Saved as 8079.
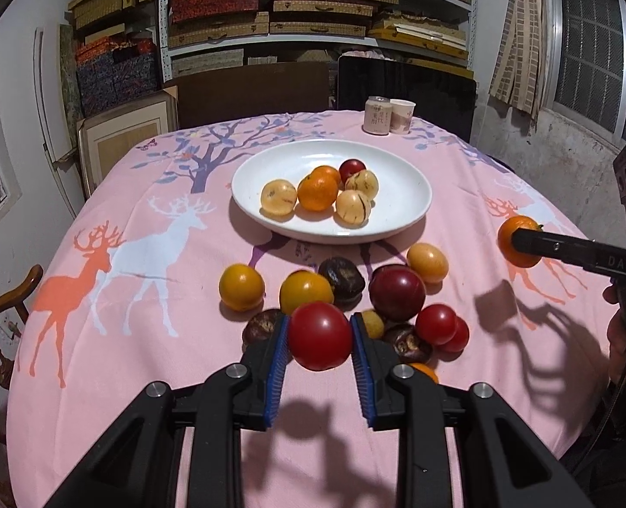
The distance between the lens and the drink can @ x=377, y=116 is 21.7 inches.
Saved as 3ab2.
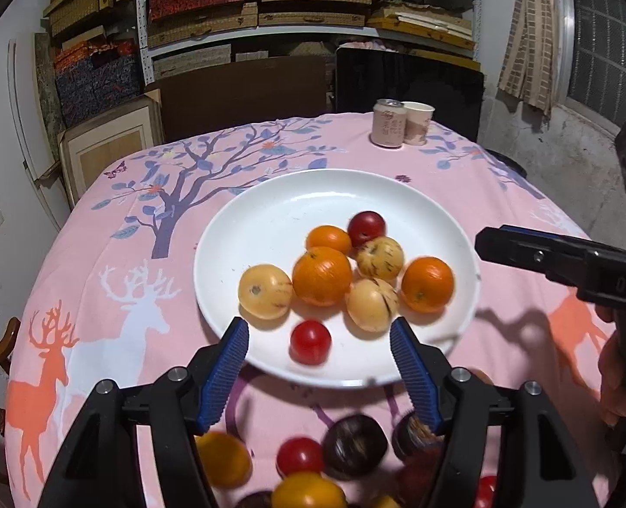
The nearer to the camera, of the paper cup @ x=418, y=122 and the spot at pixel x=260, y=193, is the spot at pixel x=260, y=193.
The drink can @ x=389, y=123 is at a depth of 17.4 inches.
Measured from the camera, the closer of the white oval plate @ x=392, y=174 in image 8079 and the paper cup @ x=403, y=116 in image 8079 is the white oval plate.
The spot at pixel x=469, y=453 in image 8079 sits 1.8 inches from the camera.
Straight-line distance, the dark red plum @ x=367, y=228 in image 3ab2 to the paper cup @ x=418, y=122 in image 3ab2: 14.4 inches.
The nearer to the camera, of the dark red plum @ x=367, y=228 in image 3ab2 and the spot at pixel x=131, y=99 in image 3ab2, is the dark red plum @ x=367, y=228 in image 3ab2.
